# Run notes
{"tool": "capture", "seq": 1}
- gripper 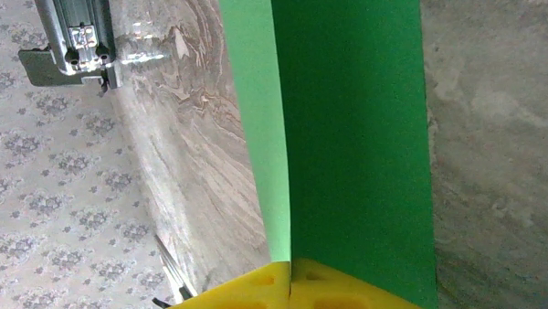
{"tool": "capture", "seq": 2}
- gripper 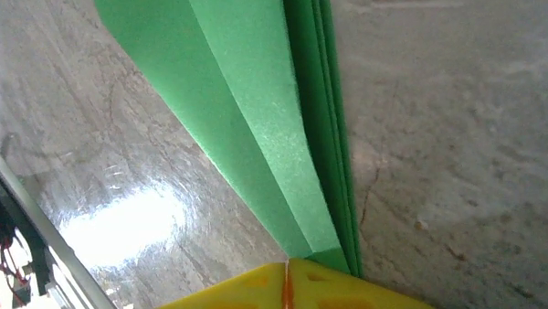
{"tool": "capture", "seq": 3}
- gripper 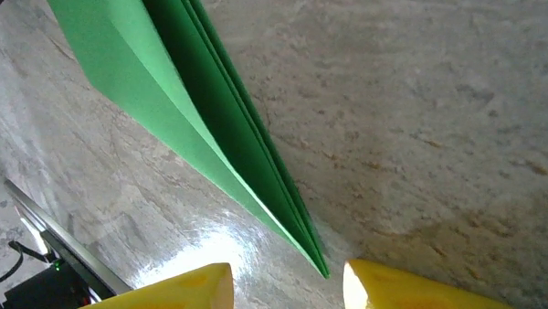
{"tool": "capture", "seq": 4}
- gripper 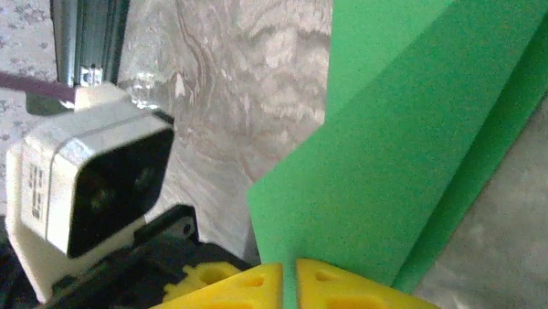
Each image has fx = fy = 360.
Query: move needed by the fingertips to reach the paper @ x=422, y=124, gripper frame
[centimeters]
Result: right by 3.0 / up by 4.1 / forward by 0.4
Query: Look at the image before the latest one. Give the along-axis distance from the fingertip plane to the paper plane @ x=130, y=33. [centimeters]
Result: 5.0
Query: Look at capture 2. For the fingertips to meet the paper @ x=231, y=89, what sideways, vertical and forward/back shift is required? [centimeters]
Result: left by 1.5 / up by 4.5 / forward by 2.0
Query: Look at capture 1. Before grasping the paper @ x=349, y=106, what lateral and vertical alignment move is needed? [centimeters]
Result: right by 1.5 / up by 4.2
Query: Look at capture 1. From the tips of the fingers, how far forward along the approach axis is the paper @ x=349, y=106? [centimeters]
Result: 1.5
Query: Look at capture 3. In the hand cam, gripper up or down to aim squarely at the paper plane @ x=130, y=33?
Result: up
